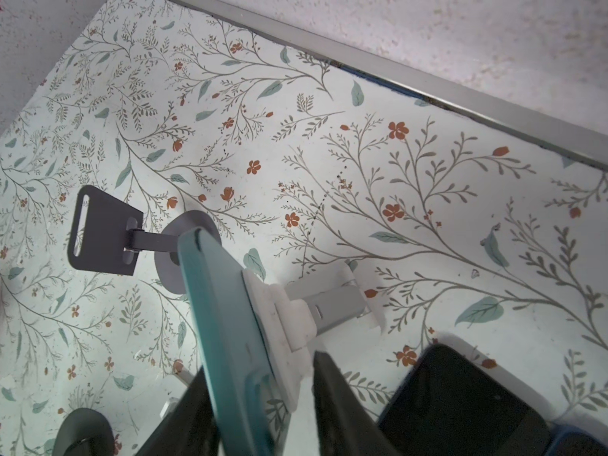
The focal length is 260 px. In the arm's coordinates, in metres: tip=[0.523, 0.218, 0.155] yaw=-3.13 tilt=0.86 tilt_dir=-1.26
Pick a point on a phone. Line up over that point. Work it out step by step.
Phone: at (222, 335)
Going straight down, the gripper lands at: (266, 366)
Gap right in the picture ~ -0.001 m
Gap up in the picture ~ 0.011 m
Picture right, in the arm's axes = (cos(yaw), sin(yaw)) = (cos(-3.13), sin(-3.13)) = (-1.000, -0.012)
Picture up, in the arm's axes = (-sin(yaw), cos(yaw)) = (0.012, -1.000)
Move = gap right * picture right + gap up * picture up = -0.001 * (-1.000, -0.012) + 0.011 * (0.012, -1.000) = (0.001, -0.011) m
Goal = tip + move = (0.523, 0.218) + (0.001, -0.011) = (0.524, 0.207) m
Distance to move = sqrt(0.001**2 + (-0.011)**2) = 0.011 m
Lined up already (within 0.02 m)? 0.011 < 0.02, so yes
